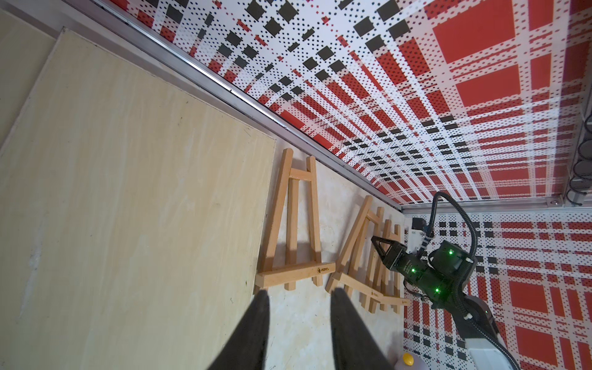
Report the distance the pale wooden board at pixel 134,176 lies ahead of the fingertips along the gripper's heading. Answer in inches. Roughly 7 inches.
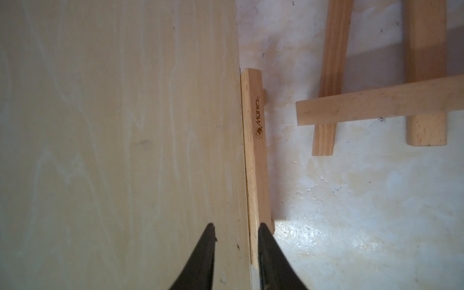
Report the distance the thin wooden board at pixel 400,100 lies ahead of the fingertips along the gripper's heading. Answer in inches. Roughly 2 inches.
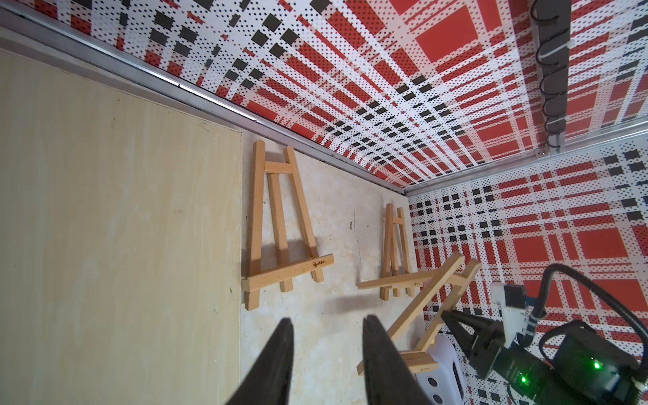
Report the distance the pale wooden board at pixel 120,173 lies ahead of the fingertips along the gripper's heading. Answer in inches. Roughly 8 inches.
